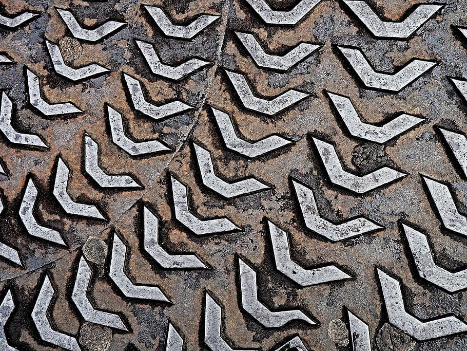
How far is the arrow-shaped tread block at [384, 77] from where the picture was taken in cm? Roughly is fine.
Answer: 47
